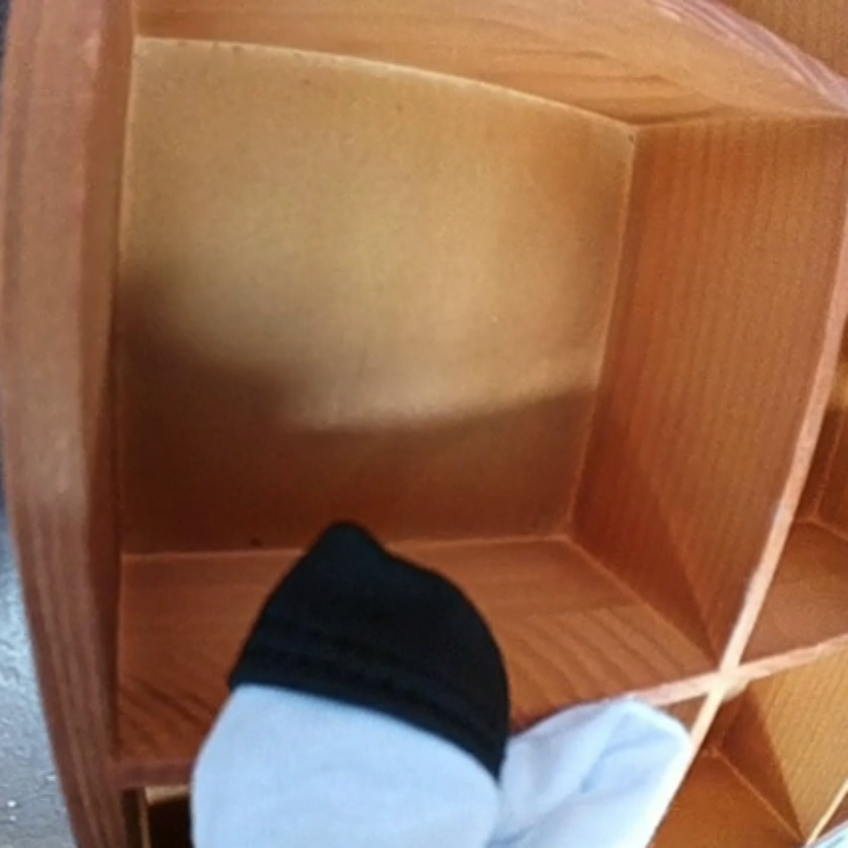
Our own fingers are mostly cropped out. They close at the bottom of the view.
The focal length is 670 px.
Q: fingertips to the orange wooden divided tray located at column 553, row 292, forward component along the tool axis only in millimeters?
A: 48 millimeters
Q: Gripper pointing at the orange wooden divided tray with under 50 millimeters of offset from its axis? Write 1 for yes and 0 for no.
A: 0
